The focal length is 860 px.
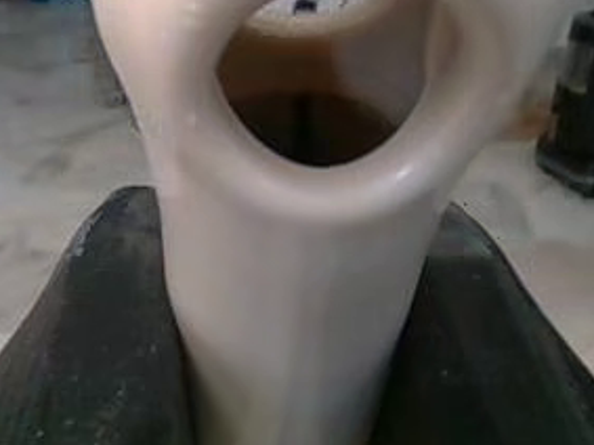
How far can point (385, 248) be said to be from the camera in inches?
2.43

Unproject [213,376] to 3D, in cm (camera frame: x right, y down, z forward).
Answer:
(-0.7, 1.3, 7.2)

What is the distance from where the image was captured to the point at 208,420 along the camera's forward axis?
76mm

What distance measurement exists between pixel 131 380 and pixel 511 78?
3.5 centimetres

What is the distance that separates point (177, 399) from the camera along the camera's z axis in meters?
0.066

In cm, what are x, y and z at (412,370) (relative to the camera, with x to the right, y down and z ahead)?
(0.9, 1.2, 7.3)

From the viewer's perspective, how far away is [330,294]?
0.063 metres

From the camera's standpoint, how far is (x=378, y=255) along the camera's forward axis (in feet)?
0.203

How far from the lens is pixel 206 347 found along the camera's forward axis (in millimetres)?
69

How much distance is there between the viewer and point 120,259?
0.237 ft

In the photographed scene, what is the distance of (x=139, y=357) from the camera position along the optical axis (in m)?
0.065

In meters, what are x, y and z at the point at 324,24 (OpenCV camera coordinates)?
(0.002, -0.016, 0.070)

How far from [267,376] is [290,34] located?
1.09 inches

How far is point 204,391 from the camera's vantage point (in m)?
0.073

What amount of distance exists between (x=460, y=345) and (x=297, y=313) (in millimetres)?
15
